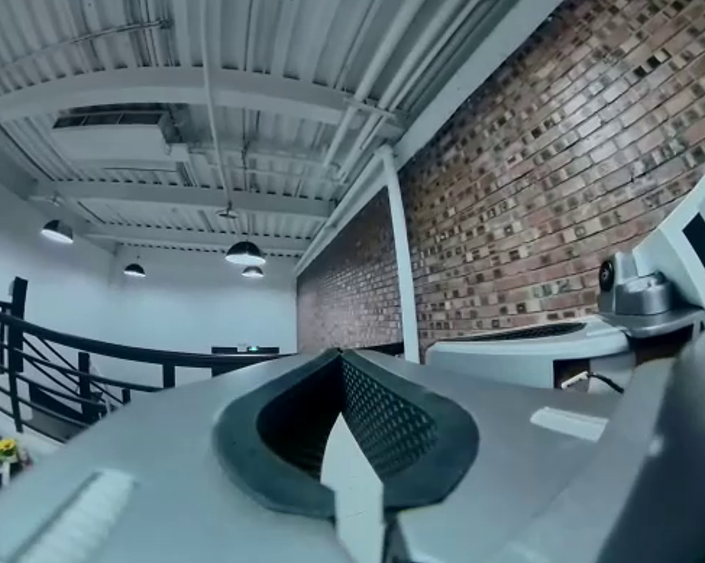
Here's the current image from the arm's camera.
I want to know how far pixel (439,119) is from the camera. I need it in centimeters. 121.7 centimeters
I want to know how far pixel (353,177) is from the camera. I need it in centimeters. 255.8 centimeters
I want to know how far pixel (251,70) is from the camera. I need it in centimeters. 110.3 centimeters
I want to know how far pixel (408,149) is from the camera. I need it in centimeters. 156.8 centimeters
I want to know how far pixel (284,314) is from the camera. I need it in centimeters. 559.3 centimeters
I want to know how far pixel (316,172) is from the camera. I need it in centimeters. 253.8 centimeters
